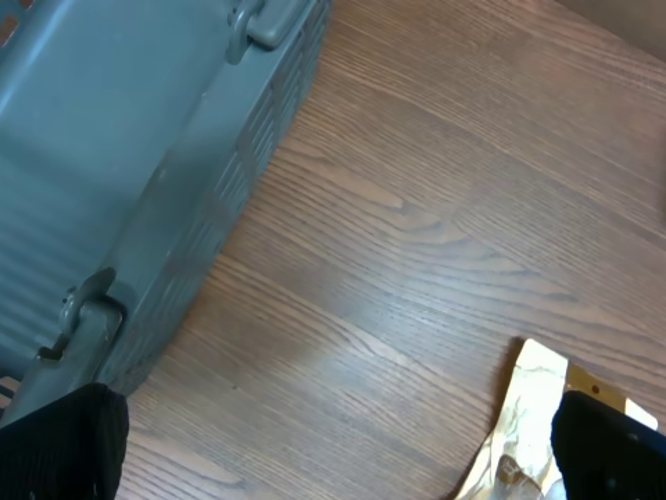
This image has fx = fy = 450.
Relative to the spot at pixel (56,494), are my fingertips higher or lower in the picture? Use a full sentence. The fingertips are higher in the picture.
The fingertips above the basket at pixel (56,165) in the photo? No.
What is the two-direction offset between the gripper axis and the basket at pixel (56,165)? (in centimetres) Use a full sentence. To line the gripper up with the basket at pixel (56,165) in its own frame, it should move 24.7 centimetres left and 3.4 centimetres down.
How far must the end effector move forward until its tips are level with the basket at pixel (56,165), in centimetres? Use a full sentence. Depth-wise, along the approach, the basket at pixel (56,165) lies in front of the fingers by 31.5 centimetres.
